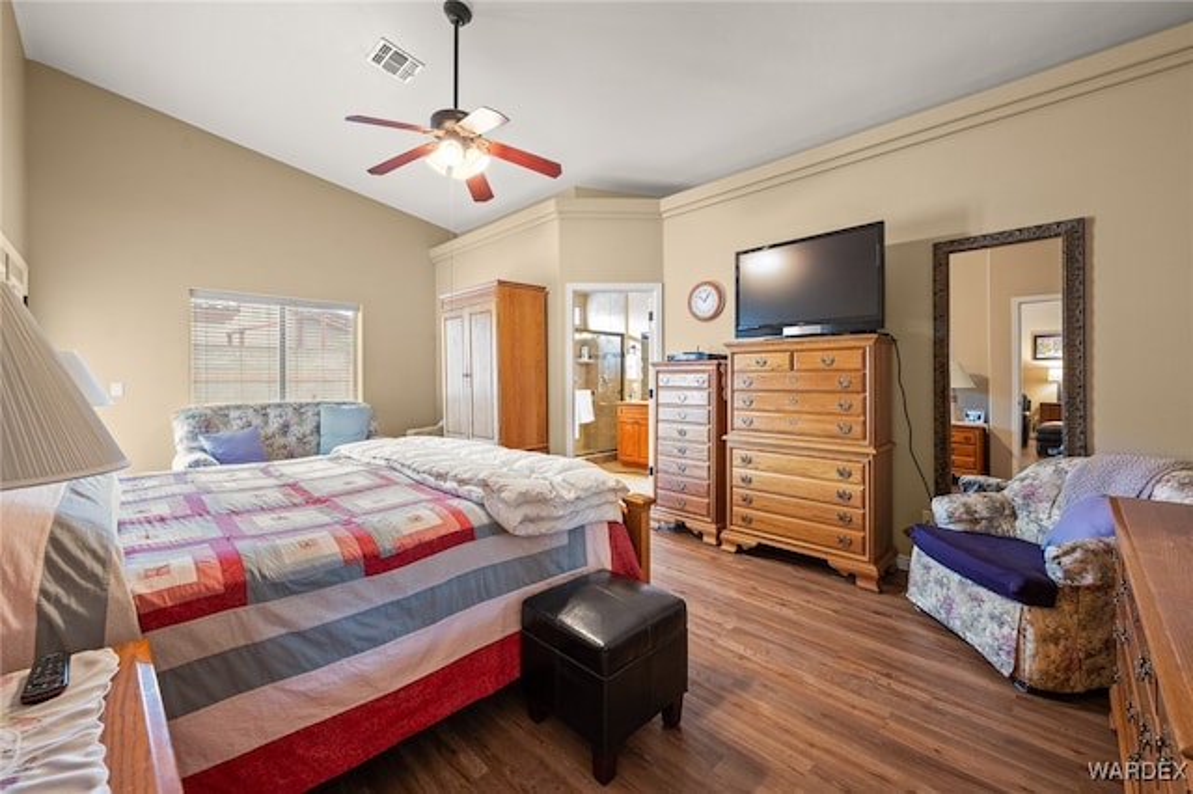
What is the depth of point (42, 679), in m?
0.86
